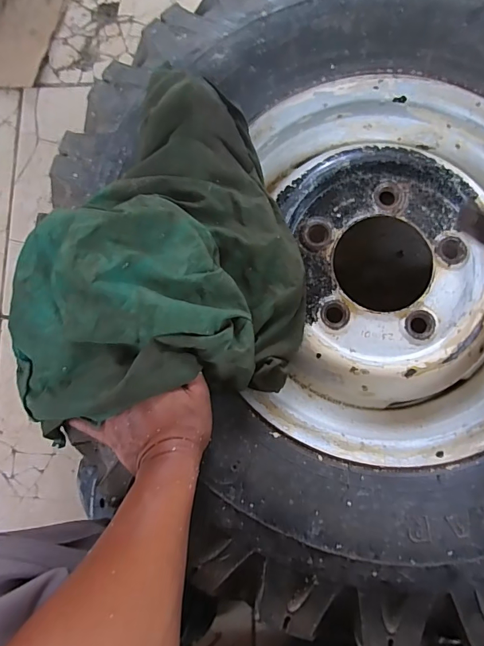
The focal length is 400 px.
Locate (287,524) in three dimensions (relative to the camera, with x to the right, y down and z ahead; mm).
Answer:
(43, 190, 382)

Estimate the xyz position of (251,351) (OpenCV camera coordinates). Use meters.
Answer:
(0.009, 0.028, 0.385)

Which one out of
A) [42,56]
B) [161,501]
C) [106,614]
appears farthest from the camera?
[42,56]

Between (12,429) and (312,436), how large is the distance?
46.4 cm

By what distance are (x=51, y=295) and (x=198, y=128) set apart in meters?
0.234

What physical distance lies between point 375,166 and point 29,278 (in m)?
0.393

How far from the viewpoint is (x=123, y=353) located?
368mm

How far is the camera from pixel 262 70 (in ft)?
1.479

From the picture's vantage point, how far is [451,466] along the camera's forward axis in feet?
1.340

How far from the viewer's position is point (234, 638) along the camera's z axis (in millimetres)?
568

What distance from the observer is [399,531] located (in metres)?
0.380

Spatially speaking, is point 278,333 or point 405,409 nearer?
point 278,333

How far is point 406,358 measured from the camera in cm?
44.5

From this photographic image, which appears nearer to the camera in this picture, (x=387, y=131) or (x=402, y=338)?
(x=402, y=338)

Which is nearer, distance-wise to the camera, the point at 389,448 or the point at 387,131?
the point at 389,448

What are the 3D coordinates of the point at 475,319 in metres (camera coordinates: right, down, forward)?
(0.258, -0.004, 0.440)

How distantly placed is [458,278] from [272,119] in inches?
11.31

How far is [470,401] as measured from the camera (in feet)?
1.505

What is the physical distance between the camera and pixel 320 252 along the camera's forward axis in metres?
0.470

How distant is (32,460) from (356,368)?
0.498 metres

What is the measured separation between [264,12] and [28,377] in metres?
0.464

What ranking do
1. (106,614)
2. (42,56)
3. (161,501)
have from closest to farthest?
1. (106,614)
2. (161,501)
3. (42,56)

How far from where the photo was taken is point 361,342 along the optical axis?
457 millimetres
